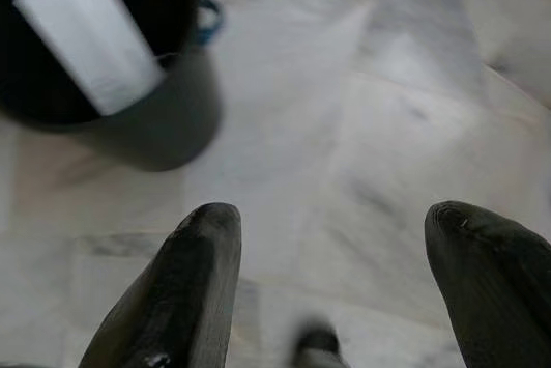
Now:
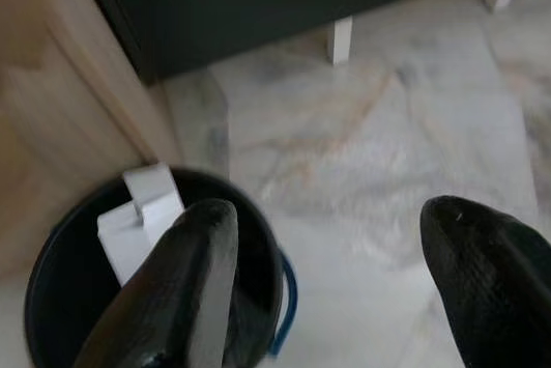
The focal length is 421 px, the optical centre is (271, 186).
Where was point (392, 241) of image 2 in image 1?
[317, 1]
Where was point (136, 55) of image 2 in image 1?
out of view
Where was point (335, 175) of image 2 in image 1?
out of view
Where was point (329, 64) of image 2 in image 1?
out of view
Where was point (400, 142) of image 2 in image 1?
out of view
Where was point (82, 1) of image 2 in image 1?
out of view
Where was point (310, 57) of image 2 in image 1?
out of view
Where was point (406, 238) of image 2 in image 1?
out of view
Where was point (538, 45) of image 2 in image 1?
out of view
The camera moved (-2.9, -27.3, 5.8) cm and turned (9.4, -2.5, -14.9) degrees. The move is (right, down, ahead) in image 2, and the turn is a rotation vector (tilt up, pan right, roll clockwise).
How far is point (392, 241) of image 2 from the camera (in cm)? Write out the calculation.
In image 1: (317, 1)
Lens distortion: small
Corrected for the turn = (317, 1) rotated by (-9.4, 2.5, 14.9) degrees = (368, 96)
Disparity in y = 96 − 241 = -145 px
Pixels from centre = 96 − 186 = -90 px
Depth = (focal length × move down − pixels from centre × move ahead) / disparity = (421 × (-27.3) − (-90) × 5.8) / (-145) = (-11493.3 − (-522)) / (-145) = -10971.3 / (-145) = 75.7 cm
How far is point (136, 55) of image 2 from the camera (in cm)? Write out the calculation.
In image 1: out of view, so can't triangulate
Estimated depth ≈ 55.6 cm
